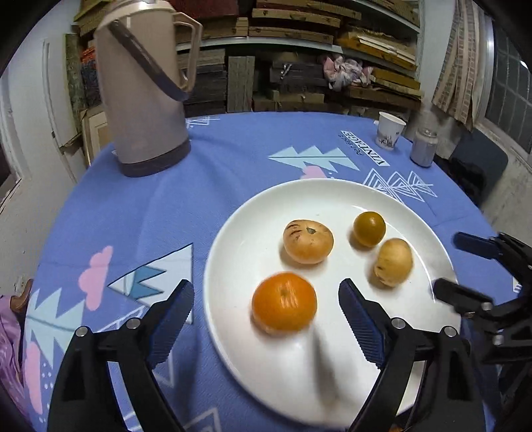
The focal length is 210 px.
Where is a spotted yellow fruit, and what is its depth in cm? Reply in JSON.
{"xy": [308, 241], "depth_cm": 17.3}
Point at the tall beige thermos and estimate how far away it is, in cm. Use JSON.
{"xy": [146, 86], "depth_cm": 21.4}
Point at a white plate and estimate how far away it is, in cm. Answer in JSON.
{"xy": [332, 382], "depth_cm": 12.0}
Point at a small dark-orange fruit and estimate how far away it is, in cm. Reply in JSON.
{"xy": [369, 228], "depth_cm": 19.0}
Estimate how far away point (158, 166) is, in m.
0.32
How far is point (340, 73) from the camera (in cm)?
95.3
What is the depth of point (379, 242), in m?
0.20
